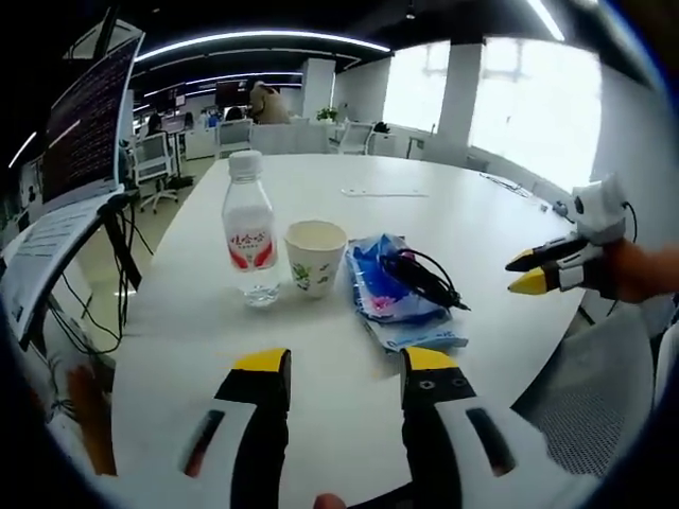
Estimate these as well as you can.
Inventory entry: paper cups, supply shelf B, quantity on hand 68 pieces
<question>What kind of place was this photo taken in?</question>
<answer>It was taken indoors in what looks like an office, with desks, chairs and large windows.</answer>
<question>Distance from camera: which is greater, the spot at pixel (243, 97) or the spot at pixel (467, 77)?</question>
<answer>spot at pixel (243, 97)</answer>
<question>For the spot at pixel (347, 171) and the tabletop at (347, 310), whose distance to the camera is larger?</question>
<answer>spot at pixel (347, 171)</answer>
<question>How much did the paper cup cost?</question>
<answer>The photo doesn't show what the cup cost, so I can't tell.</answer>
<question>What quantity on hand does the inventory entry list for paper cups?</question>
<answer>68 pieces</answer>
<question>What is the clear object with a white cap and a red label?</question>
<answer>A plastic water bottle</answer>
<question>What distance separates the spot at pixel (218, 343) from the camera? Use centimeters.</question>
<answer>20.3</answer>
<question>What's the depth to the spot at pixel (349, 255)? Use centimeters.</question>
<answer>32.6</answer>
